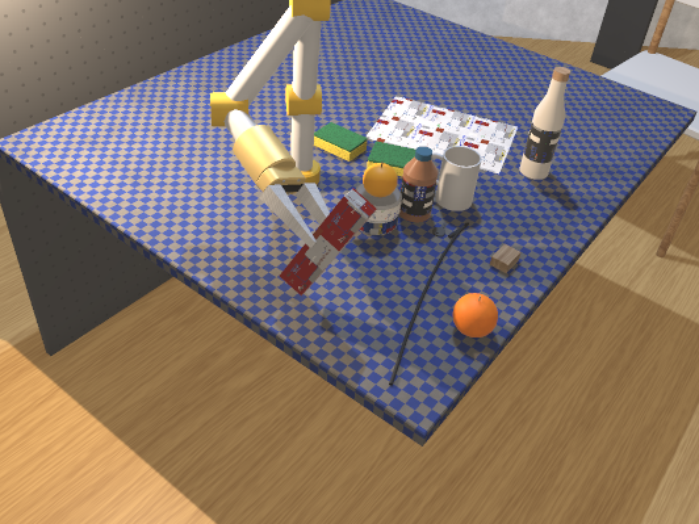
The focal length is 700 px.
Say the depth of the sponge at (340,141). roughly 144 centimetres
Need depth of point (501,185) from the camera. roughly 141 centimetres
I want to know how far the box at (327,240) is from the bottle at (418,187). roughly 29 centimetres
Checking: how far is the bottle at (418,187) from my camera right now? roughly 125 centimetres
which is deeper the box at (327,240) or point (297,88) point (297,88)
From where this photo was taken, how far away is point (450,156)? roughly 133 centimetres
